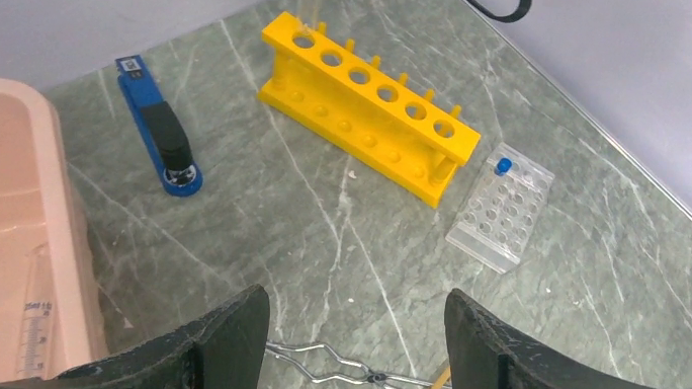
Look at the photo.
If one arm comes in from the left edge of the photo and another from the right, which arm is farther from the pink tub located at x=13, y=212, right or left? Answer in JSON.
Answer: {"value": "right"}
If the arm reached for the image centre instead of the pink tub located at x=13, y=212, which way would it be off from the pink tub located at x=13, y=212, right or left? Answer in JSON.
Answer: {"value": "right"}
